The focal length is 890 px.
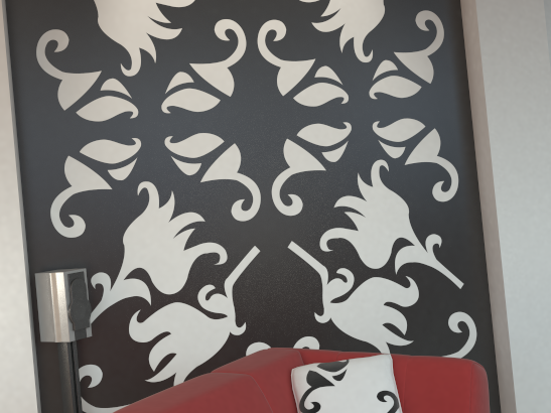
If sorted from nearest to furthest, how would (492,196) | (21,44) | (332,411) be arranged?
1. (332,411)
2. (21,44)
3. (492,196)

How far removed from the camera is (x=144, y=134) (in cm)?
456

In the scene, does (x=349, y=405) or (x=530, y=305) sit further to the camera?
(x=530, y=305)

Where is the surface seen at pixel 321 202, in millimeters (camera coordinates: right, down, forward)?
(247, -19, 4736)

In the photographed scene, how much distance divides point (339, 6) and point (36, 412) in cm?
254

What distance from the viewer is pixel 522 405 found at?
4.74m

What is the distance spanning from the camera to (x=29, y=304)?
4343 millimetres

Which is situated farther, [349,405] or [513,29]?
[513,29]

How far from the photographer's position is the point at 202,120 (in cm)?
462

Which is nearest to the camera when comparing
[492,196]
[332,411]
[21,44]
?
[332,411]

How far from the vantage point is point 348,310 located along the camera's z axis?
188 inches

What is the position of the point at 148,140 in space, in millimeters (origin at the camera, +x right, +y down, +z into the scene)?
(-642, -336, 4568)

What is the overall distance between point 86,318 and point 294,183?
4.11 feet

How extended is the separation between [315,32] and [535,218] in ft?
5.07

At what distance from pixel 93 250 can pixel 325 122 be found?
4.48ft

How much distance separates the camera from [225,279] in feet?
15.2

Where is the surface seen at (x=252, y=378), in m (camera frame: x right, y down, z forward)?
(-0.08, 0.63, 3.35)

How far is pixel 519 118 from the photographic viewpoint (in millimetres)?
4736

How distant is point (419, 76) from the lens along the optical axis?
4841mm

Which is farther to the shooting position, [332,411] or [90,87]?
[90,87]

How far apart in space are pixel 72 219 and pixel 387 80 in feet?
5.91

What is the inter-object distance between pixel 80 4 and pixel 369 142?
1651 mm

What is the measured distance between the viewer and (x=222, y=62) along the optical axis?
4635 millimetres
